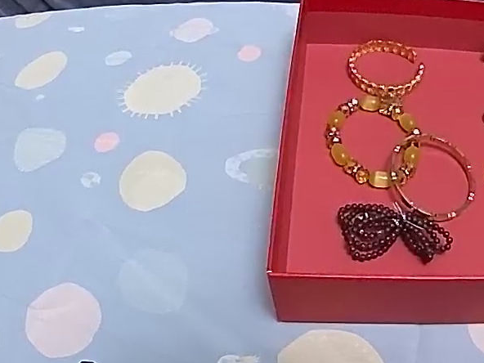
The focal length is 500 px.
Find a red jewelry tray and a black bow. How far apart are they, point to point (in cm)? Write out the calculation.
Red jewelry tray: at (453, 103), depth ≈ 34.0 cm
Black bow: at (371, 228), depth ≈ 27.2 cm
Offset in the image plane ≈ 11.0 cm
Depth offset = 34.0 - 27.2 = 6.8 cm
Distance = sqrt(offset in the image plane^2 + depth offset^2) = sqrt(11.0^2 + 6.8^2) = 12.9 cm
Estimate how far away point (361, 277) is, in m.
0.206
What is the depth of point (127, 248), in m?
0.275
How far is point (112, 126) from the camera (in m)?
0.338
